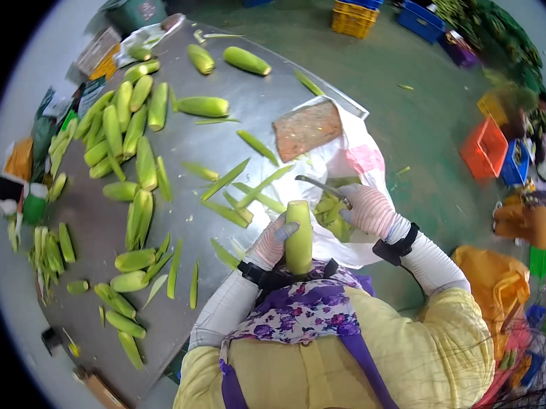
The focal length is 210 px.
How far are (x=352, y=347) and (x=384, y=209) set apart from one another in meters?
0.270

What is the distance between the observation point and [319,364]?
18.6 cm

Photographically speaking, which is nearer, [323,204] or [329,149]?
[329,149]

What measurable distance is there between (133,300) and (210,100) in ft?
2.477

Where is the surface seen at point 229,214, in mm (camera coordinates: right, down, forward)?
(-131, 28, 617)

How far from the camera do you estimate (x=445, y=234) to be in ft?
4.108

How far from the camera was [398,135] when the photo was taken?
1388 mm

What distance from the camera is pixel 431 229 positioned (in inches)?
51.25

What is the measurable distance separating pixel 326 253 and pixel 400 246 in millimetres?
329

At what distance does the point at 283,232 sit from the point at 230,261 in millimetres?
274

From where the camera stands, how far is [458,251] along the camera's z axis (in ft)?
3.667

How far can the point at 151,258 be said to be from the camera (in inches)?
22.90

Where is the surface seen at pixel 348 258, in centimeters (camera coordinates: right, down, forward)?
(25.8, 18.8, 67.1)

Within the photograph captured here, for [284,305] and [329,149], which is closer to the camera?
[284,305]

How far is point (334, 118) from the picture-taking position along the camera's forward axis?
0.559 metres

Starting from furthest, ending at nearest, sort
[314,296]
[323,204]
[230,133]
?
[323,204] > [230,133] > [314,296]

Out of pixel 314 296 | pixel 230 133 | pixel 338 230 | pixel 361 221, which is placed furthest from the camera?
pixel 338 230

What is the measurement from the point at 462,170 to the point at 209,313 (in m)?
2.058

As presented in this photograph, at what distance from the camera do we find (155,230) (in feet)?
2.053

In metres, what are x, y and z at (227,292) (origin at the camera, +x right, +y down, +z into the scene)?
(-0.097, 0.178, 0.395)

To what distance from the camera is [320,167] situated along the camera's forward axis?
23.80 inches

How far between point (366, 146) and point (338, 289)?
432mm
